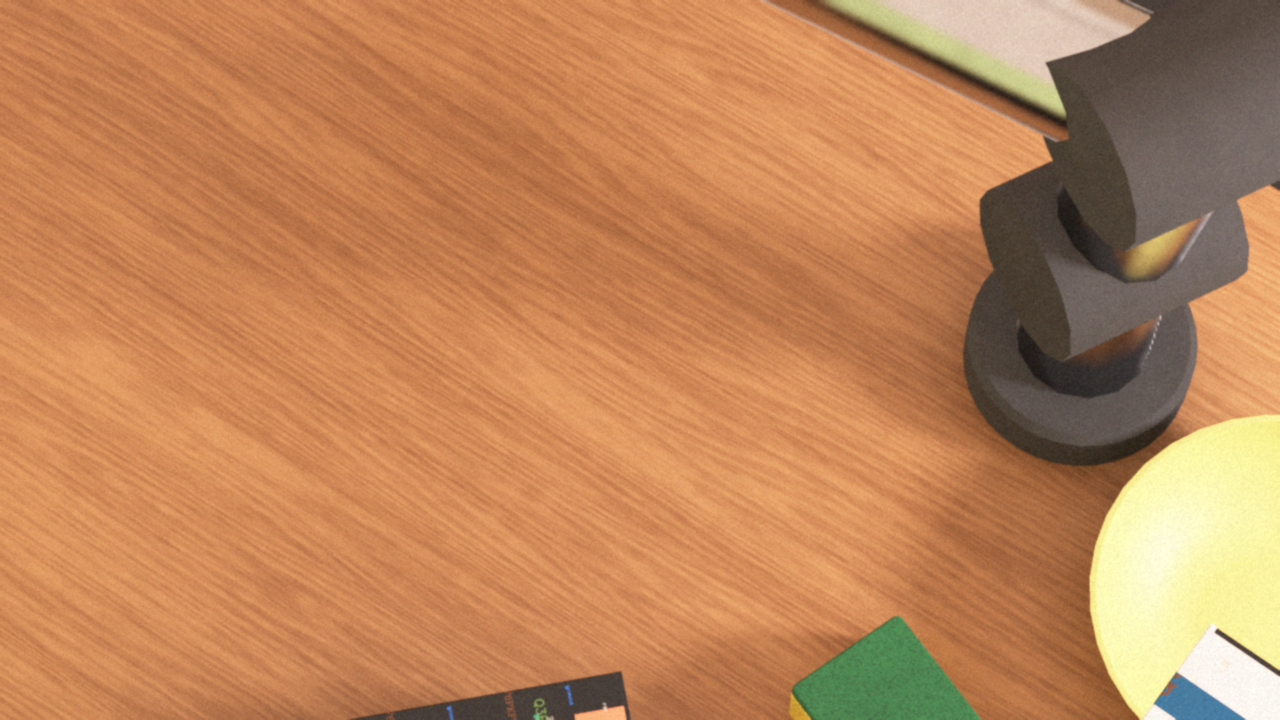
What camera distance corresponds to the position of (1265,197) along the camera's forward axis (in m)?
1.88

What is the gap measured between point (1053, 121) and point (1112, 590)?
1.016 ft

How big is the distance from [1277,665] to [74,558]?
590 mm

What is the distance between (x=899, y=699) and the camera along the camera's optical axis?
1731mm

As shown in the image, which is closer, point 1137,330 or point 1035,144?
point 1137,330

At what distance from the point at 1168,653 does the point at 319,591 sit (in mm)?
415

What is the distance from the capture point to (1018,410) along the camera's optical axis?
5.881 ft

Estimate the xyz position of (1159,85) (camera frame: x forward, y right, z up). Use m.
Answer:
(1.505, 0.214, 0.113)

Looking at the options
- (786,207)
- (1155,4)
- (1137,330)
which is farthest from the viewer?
(1155,4)

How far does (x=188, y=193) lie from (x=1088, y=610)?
0.50 metres

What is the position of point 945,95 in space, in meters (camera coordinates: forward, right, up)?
(1.900, 0.159, 0.137)

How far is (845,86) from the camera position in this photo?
1.90 meters

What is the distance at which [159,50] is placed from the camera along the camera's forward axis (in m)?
1.91

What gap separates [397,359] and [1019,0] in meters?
0.44

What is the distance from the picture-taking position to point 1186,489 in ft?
5.87

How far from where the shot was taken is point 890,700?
68.15 inches

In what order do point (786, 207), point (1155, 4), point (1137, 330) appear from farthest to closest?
point (1155, 4) → point (786, 207) → point (1137, 330)

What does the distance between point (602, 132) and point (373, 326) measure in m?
0.16

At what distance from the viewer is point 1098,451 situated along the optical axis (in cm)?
179.7

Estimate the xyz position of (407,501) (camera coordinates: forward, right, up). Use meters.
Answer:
(1.810, -0.115, -0.070)

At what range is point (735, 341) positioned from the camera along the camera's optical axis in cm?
184.4

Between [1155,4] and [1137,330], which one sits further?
[1155,4]
